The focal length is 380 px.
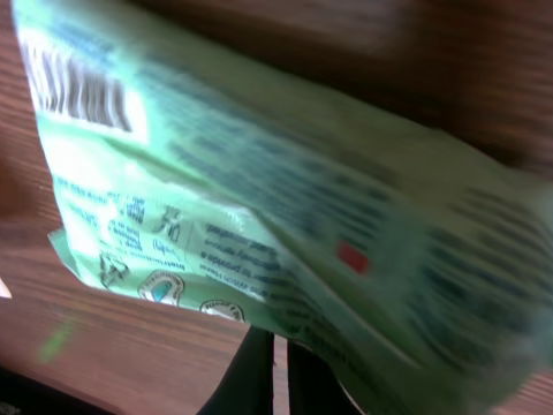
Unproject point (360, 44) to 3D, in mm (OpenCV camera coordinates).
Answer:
(15, -30, 67)

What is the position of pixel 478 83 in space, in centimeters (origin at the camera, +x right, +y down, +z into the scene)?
(3.6, -2.2, 6.4)

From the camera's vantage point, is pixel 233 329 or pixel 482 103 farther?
pixel 233 329

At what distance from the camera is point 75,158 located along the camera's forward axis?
0.084 meters

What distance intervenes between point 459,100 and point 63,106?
0.080 metres

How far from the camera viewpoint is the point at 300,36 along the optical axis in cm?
7.0

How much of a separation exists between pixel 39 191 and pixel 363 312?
0.380ft

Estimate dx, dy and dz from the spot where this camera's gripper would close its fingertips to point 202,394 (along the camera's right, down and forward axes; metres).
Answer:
(-0.043, 0.066, 0.106)

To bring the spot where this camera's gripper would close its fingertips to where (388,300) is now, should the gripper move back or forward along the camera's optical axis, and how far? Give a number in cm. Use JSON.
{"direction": "back", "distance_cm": 1.8}

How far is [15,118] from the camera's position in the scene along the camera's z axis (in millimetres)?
110

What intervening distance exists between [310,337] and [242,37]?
0.064 m

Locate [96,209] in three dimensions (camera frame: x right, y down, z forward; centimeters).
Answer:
(-4.1, 0.0, 8.7)

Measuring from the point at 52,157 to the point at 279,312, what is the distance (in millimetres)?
62

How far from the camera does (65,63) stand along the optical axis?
0.252ft

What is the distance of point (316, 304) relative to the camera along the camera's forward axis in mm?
80

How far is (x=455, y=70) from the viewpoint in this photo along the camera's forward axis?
64 millimetres

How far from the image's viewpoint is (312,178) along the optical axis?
2.81 inches

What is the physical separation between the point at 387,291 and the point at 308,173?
0.029 m

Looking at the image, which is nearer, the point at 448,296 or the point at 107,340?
the point at 448,296

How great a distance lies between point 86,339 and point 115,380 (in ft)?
0.145

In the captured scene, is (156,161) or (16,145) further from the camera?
(16,145)

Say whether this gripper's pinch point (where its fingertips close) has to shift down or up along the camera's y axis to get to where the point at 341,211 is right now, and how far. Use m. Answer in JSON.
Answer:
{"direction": "up", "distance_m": 0.034}

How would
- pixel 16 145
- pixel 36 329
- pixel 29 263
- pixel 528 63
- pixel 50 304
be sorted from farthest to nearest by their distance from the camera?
pixel 36 329
pixel 50 304
pixel 29 263
pixel 16 145
pixel 528 63

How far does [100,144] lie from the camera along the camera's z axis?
81 mm

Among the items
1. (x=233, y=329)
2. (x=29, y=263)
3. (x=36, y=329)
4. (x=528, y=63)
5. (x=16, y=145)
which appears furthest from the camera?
(x=36, y=329)

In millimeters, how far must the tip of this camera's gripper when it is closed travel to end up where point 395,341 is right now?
28

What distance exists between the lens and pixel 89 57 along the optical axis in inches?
2.93
